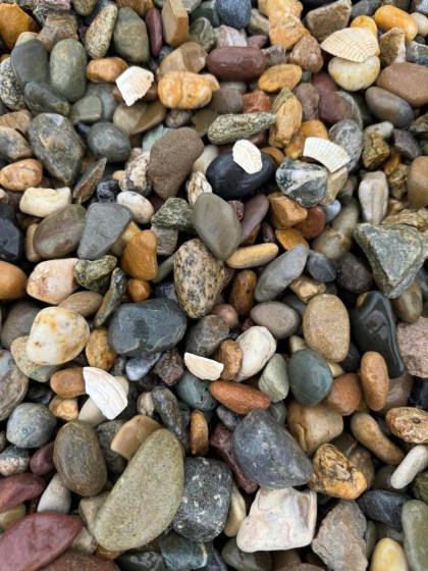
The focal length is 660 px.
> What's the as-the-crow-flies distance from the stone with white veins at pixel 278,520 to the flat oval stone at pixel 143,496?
about 2.2 inches
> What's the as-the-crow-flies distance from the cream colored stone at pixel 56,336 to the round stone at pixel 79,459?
about 2.0 inches
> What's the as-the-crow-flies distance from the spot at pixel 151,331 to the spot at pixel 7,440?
about 3.1 inches
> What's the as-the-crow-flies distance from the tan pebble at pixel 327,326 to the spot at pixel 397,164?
about 3.7 inches
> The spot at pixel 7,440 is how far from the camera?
about 11.1 inches
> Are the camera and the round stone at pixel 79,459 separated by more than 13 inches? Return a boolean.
false
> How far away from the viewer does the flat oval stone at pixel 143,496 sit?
about 10.2 inches
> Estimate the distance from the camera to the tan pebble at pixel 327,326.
about 11.3 inches
